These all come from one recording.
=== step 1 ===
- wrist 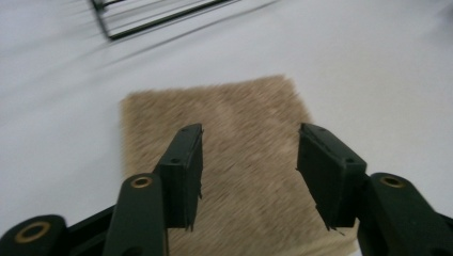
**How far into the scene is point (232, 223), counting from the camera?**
0.127 metres.

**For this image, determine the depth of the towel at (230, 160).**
0.146 metres.

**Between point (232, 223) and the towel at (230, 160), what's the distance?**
0.037 metres.

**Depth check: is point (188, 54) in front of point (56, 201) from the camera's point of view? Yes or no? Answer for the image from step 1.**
No.

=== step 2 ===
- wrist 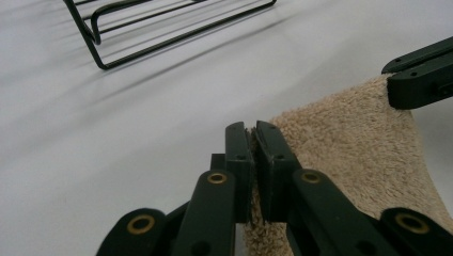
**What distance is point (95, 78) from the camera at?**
0.178 metres.

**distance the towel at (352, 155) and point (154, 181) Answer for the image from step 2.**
0.115 metres.

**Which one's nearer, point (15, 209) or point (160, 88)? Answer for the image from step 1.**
Point (15, 209).

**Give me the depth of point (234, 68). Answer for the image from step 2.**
0.206 metres.

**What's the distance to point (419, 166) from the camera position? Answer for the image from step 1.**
0.181 metres.

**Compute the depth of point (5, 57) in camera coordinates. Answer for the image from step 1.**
0.183 metres.

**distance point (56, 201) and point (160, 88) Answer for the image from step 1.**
0.104 metres.

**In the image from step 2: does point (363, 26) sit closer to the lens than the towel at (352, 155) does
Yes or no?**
No.

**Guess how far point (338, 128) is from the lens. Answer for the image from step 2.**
0.114 metres.

